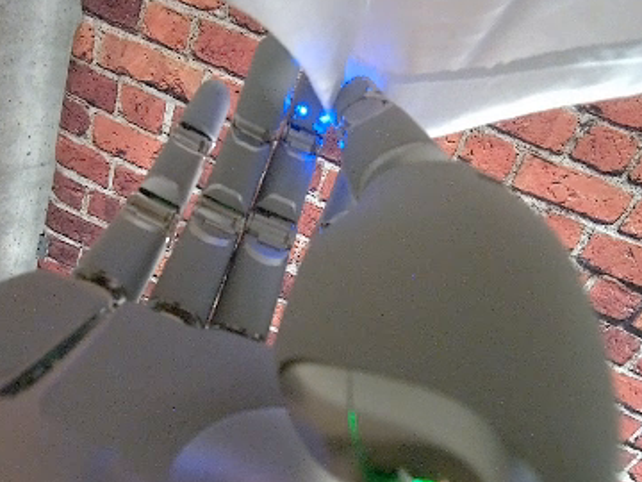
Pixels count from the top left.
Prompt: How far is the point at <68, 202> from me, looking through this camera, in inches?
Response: 30 inches.

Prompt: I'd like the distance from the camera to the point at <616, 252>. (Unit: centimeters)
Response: 73 centimeters.

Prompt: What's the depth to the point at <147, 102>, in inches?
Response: 27 inches.

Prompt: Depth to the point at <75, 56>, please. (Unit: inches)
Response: 26 inches.

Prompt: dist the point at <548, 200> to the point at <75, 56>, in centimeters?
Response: 85 centimeters.

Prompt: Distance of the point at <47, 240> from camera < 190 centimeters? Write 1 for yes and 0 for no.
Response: 1

